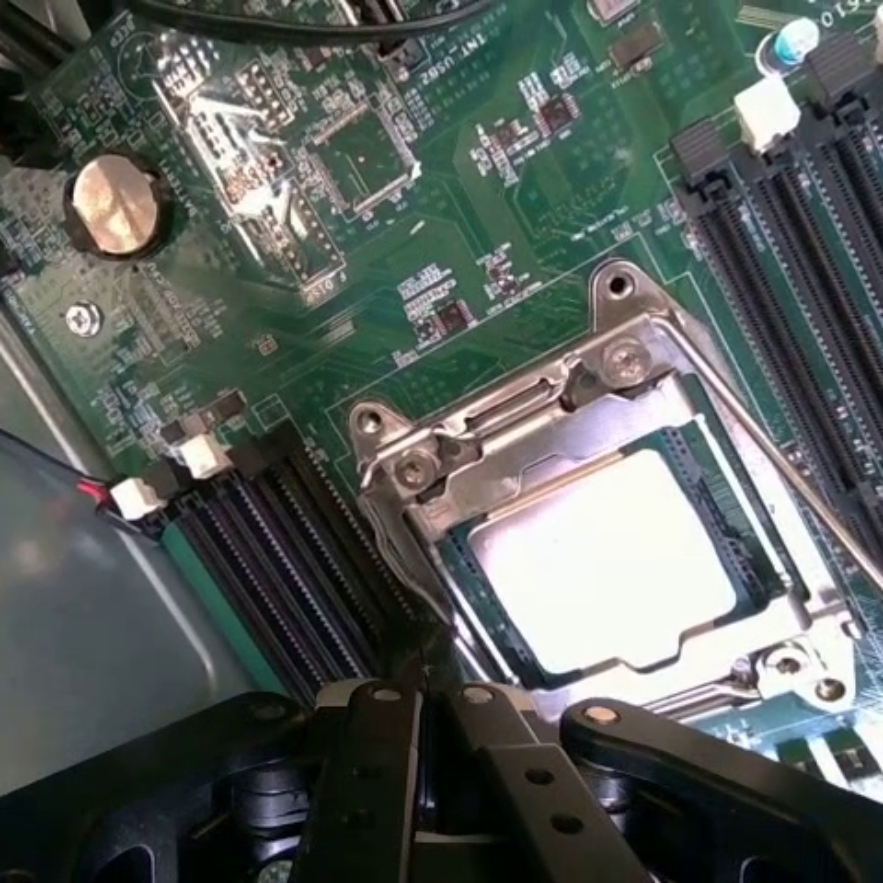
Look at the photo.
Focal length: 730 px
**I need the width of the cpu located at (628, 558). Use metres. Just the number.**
0.043

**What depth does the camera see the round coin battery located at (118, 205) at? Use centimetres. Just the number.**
15.0

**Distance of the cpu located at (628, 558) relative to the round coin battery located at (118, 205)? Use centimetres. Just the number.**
12.7

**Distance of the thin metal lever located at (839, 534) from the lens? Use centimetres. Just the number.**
13.5

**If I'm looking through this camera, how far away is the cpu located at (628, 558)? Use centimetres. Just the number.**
14.3

